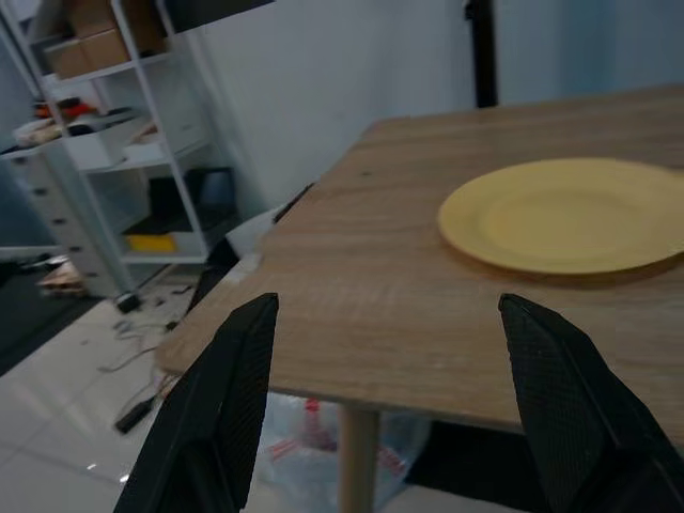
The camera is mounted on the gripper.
### What depth would a depth sensor at the camera report for the surface at <640, 337> in cm? Tell me briefly.
23 cm, roughly.

### Distance, the surface at <440, 350> to the surface at <394, 388> in cm? Tell me briefly.
Roughly 4 cm in a straight line.

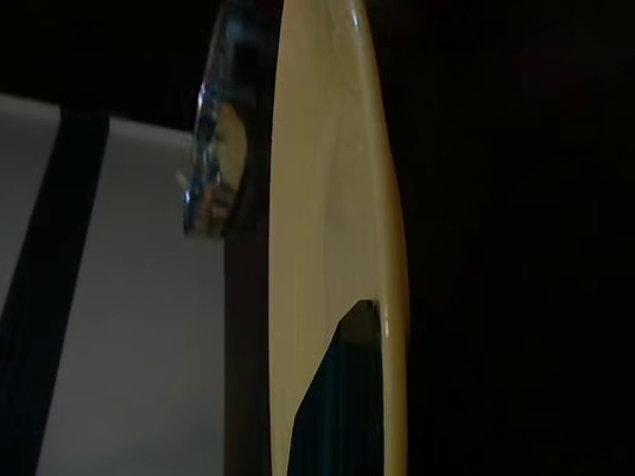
### What depth would a depth sensor at the camera report for the surface at <278, 179> in cm? Tell me briefly.
23 cm, roughly.

### Distance, the surface at <392, 254> to the surface at <315, 141> in cm? Tell me briefly.
Roughly 13 cm in a straight line.

